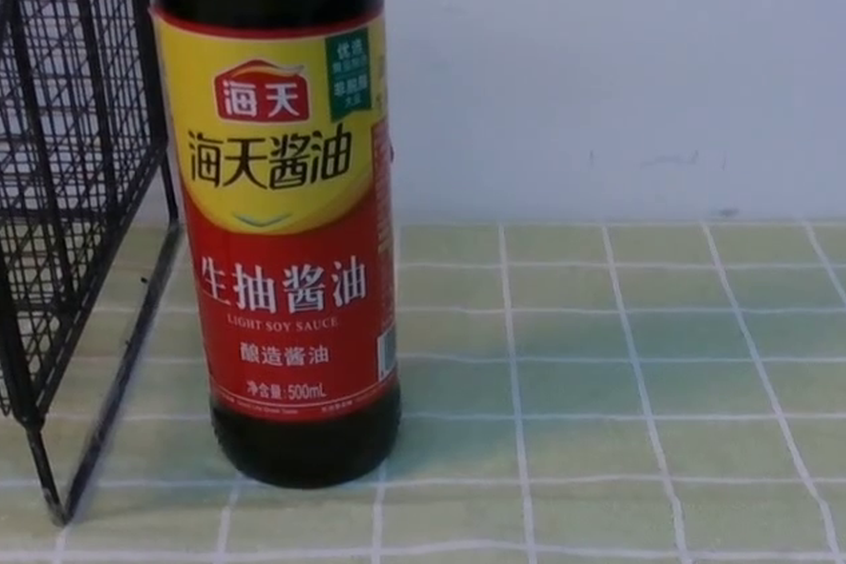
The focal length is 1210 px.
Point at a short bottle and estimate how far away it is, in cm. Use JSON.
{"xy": [270, 32], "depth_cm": 29.7}
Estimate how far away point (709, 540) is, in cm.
38.2
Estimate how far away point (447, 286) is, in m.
0.526
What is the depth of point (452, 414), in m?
0.441
